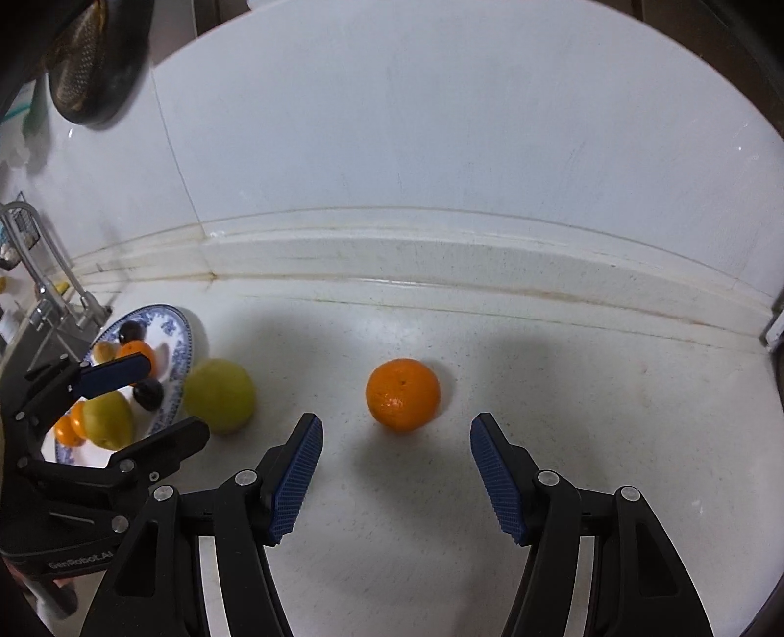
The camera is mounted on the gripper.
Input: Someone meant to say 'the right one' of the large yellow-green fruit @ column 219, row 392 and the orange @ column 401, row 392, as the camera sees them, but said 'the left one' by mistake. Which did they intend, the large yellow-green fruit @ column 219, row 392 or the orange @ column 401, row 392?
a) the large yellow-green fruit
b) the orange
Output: b
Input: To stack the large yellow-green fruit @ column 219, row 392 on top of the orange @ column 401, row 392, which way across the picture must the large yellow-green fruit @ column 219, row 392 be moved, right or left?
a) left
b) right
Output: b
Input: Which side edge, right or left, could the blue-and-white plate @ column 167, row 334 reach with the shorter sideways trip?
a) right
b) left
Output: b
